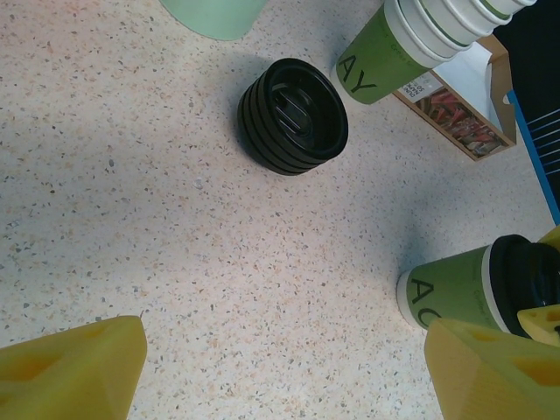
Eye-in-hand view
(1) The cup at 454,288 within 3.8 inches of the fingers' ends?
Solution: No
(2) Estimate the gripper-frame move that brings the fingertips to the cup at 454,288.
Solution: Right: 5.6 inches, down: 4.5 inches and forward: 6.2 inches
